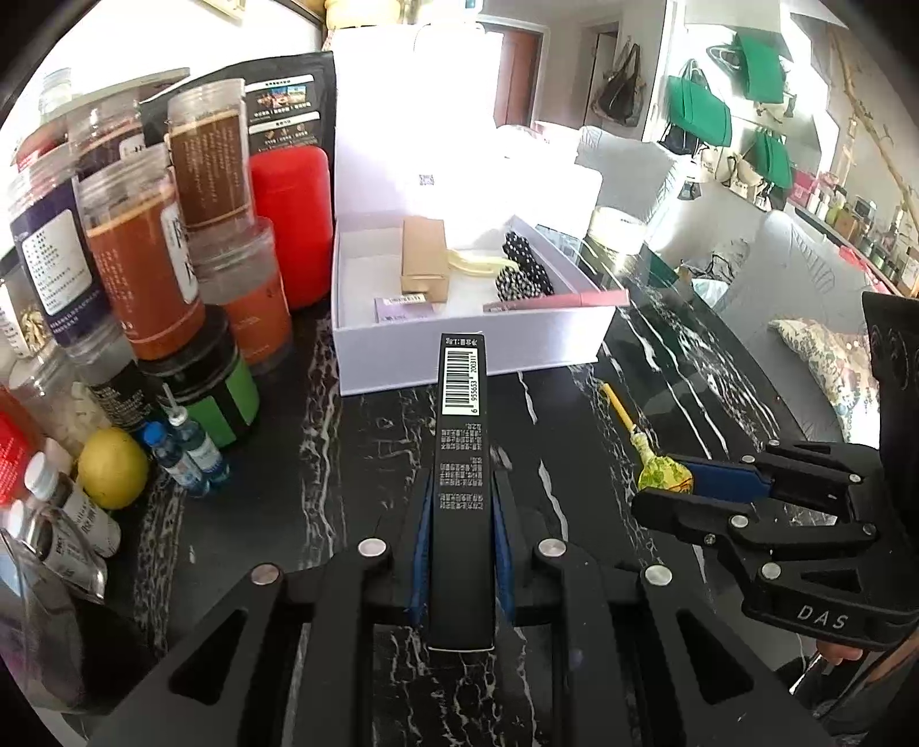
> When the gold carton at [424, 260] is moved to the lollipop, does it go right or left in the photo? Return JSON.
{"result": "right"}
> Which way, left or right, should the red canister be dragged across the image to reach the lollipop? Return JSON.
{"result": "right"}
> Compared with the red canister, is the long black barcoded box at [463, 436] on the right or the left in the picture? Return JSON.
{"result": "right"}
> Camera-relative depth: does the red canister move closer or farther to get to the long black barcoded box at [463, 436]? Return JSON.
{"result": "closer"}
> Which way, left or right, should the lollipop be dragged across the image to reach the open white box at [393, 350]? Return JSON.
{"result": "left"}
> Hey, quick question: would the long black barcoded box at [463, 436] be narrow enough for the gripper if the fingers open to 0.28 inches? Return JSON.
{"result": false}
